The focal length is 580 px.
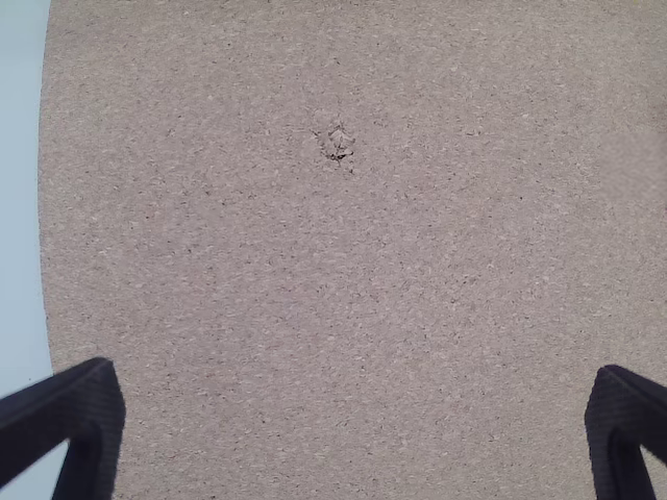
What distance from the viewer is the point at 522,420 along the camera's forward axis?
0.214 m

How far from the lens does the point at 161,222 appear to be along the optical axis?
198 mm

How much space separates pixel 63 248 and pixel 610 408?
19.2 centimetres

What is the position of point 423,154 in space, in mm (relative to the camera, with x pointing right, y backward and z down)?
(24, -208, -39)

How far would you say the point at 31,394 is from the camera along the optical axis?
0.224ft

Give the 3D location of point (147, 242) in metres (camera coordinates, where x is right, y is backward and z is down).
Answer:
(-0.077, -0.197, -0.007)

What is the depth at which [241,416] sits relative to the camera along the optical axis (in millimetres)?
201

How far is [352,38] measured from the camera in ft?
0.669

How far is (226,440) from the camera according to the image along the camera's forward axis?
0.201 metres

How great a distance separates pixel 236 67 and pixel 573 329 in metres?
0.166

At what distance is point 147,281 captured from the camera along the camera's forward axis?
197 mm

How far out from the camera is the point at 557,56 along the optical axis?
21.3 centimetres

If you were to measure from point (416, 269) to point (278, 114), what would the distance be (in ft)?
0.247

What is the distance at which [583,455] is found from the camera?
21.8 centimetres

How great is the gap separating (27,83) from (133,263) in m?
0.094

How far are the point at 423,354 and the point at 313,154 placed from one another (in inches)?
3.27

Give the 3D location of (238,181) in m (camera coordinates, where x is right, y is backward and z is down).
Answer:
(-0.043, -0.200, -0.028)

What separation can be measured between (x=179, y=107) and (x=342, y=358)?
0.110 meters
